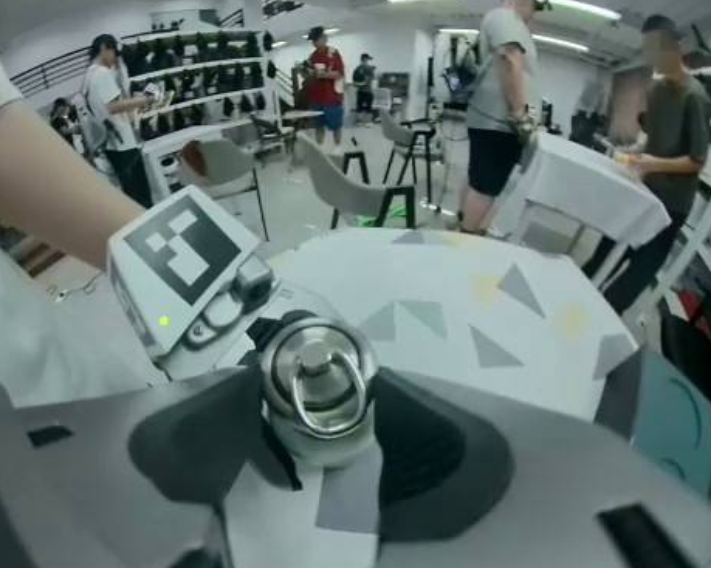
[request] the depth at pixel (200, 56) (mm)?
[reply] 1537 millimetres
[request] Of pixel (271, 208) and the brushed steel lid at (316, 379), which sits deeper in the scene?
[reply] Pixel (271, 208)
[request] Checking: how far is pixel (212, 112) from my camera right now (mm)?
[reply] 2100 millimetres
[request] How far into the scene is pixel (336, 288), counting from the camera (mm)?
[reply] 319 millimetres
